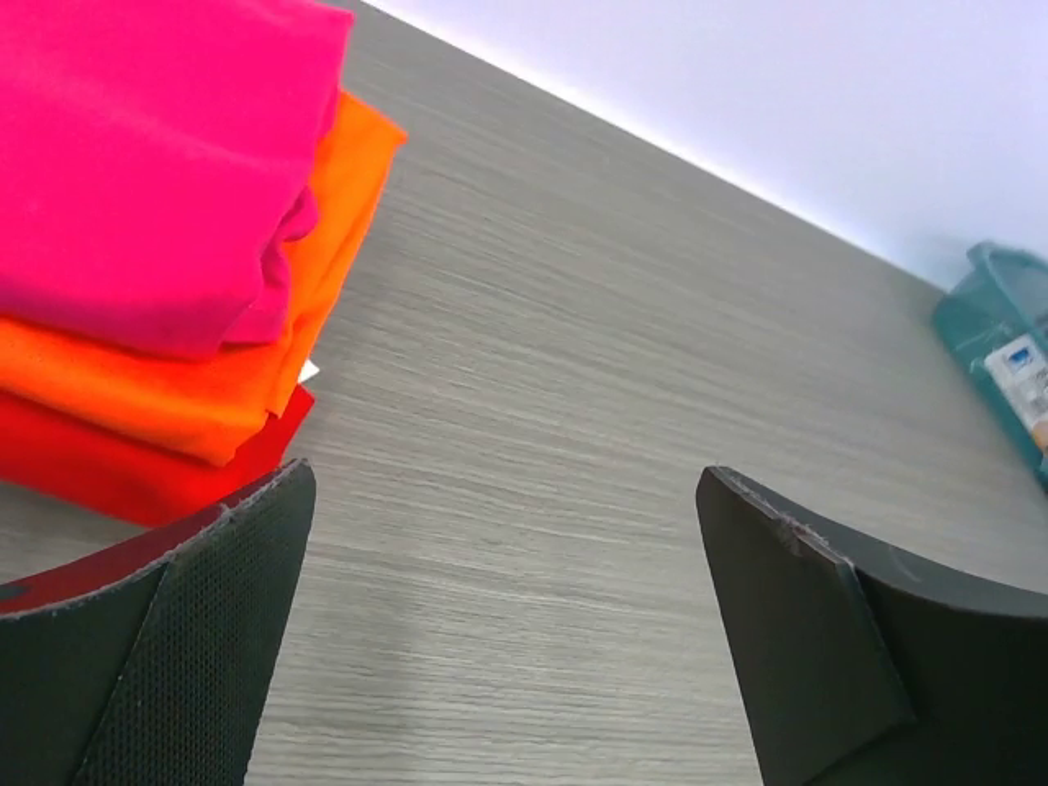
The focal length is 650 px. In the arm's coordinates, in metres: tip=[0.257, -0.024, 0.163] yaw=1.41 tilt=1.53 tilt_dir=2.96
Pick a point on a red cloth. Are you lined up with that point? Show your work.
Red cloth: pixel (56, 454)
Going straight down, the gripper lands at: (346, 646)
Offset right in the image ≈ -0.105 m
Offset up in the image ≈ 0.022 m
Image right, in the arm's axes = (cos(yaw), sin(yaw)) = (cos(1.41), sin(1.41)) = (0.160, 0.987)
Image up, in the arm's axes = (-sin(yaw), cos(yaw)) = (-0.987, 0.160)
Move = offset right × image right + offset up × image up = -0.105 × (0.160, 0.987) + 0.022 × (-0.987, 0.160) = (-0.039, -0.100) m
Goal = tip + move = (0.257, -0.024) + (-0.039, -0.100) = (0.218, -0.124) m
Length of the move = √((-0.039)² + (-0.100)²) = 0.107 m
Lined up (within 0.02 m)? 0.107 ≥ 0.02, so no
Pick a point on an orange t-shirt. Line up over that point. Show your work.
Orange t-shirt: pixel (190, 408)
Going straight down, the gripper lands at: (346, 646)
Offset right in the image ≈ -0.074 m
Offset up in the image ≈ 0.035 m
Image right, in the arm's axes = (cos(yaw), sin(yaw)) = (cos(1.41), sin(1.41)) = (0.160, 0.987)
Image up, in the arm's axes = (-sin(yaw), cos(yaw)) = (-0.987, 0.160)
Move = offset right × image right + offset up × image up = -0.074 × (0.160, 0.987) + 0.035 × (-0.987, 0.160) = (-0.046, -0.067) m
Goal = tip + move = (0.257, -0.024) + (-0.046, -0.067) = (0.211, -0.091) m
Length of the move = √((-0.046)² + (-0.067)²) = 0.081 m
Lined up already (within 0.02 m)? 0.081 ≥ 0.02, so no
